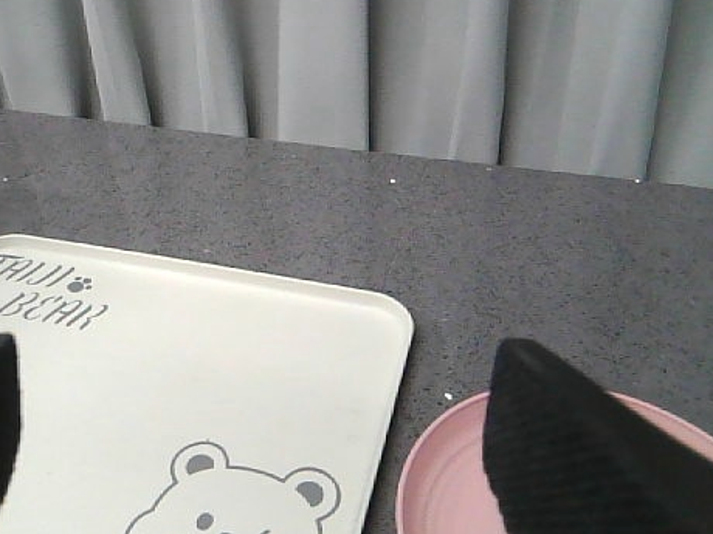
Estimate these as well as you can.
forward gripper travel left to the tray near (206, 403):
0.328 m
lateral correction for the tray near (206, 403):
Left
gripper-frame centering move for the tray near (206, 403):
0.032 m left, 0.237 m down
